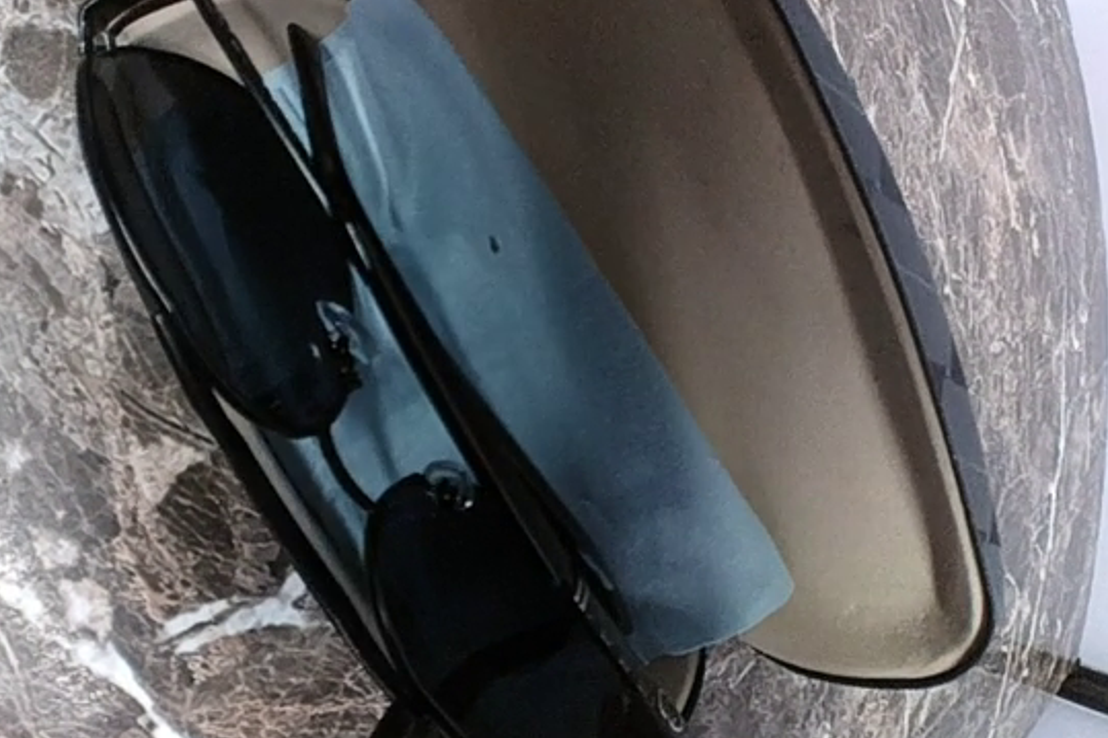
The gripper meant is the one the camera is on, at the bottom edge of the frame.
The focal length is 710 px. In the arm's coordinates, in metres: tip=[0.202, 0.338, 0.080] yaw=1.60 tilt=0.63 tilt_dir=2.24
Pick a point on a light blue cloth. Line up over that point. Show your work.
Light blue cloth: pixel (494, 262)
Where the gripper would land: (366, 583)
Offset right in the picture ≈ 0.010 m
Offset up in the picture ≈ 0.068 m
Picture right, in the arm's axes = (cos(yaw), sin(yaw)) = (cos(1.60), sin(1.60)) = (-0.029, 1.000)
Picture up, in the arm's axes = (-sin(yaw), cos(yaw)) = (-1.000, -0.029)
Move = offset right × picture right + offset up × picture up = 0.010 × (-0.029, 1.000) + 0.068 × (-1.000, -0.029) = (-0.068, 0.008) m
New position = tip + move = (0.202, 0.338) + (-0.068, 0.008) = (0.134, 0.346) m
Length of the move = √((-0.068)² + 0.008²) = 0.068 m
Lined up to begin with (within 0.02 m)? 0.068 ≥ 0.02, so no
